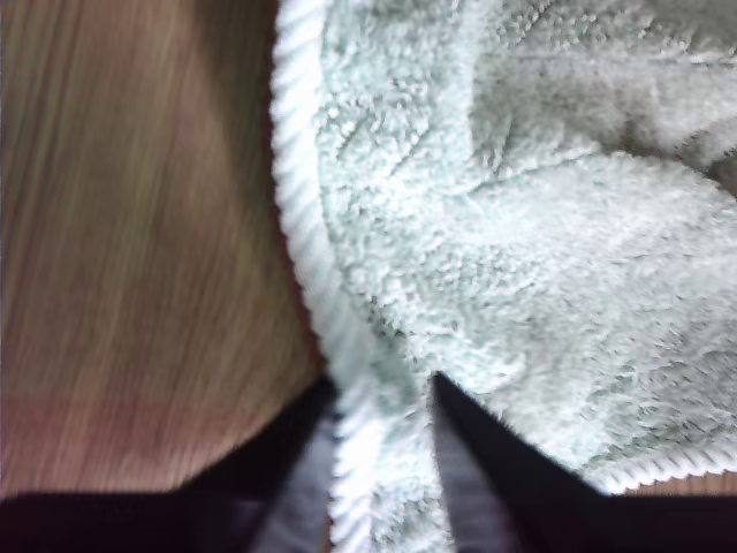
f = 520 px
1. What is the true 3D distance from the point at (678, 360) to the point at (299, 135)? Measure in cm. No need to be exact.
15 centimeters.
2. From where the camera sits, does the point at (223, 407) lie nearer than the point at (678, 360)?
Yes.
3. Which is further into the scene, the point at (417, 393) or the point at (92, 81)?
The point at (417, 393).
